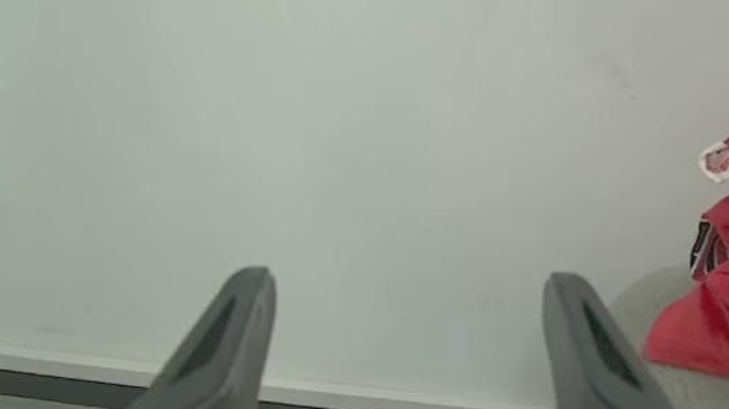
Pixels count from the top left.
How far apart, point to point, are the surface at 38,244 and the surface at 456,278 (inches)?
It comes to 17.2 in.

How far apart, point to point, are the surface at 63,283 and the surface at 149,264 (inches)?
It comes to 4.2 in.

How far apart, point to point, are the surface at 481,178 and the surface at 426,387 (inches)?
It comes to 9.8 in.

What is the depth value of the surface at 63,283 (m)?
Roughly 0.745 m from the viewpoint.

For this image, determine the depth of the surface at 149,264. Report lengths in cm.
Estimated at 71.6 cm.

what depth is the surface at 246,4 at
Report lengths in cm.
Close to 58.8 cm.

